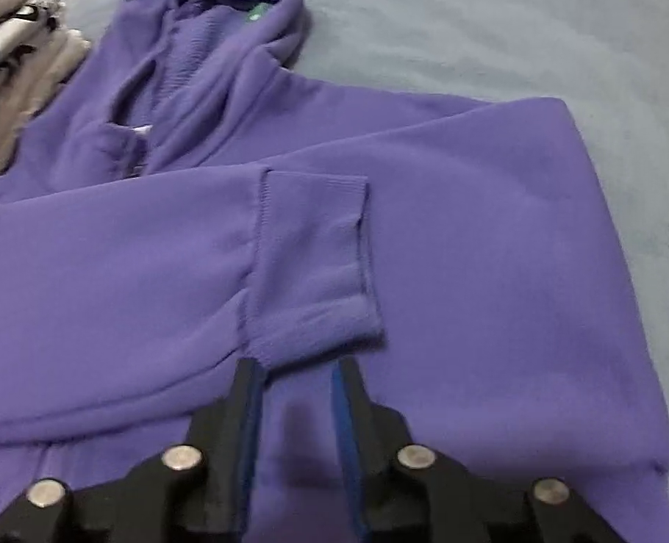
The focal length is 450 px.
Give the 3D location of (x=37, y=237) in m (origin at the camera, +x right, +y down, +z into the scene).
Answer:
(-0.176, -0.019, 0.227)

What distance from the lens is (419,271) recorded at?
0.609 feet

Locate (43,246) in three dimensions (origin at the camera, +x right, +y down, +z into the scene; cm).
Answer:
(-16.9, -1.3, 22.3)

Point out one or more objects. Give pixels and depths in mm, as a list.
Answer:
- cuff (312, 254): 195 mm

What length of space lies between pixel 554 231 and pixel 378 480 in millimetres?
143

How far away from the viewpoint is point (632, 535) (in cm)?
10.8

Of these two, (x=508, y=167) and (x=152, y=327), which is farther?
(x=508, y=167)

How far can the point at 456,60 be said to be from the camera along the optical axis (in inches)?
11.07

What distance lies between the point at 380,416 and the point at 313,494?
0.067 m

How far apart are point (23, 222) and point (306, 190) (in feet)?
0.601

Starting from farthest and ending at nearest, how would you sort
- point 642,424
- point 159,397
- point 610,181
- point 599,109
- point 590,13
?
point 590,13
point 599,109
point 610,181
point 159,397
point 642,424

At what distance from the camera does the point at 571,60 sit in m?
0.264

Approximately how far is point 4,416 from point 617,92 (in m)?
0.398

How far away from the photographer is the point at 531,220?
0.184 m

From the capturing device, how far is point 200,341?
0.168m

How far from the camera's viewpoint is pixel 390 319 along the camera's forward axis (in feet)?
0.578

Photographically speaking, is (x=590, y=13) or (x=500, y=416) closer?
(x=500, y=416)

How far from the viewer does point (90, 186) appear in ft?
0.872
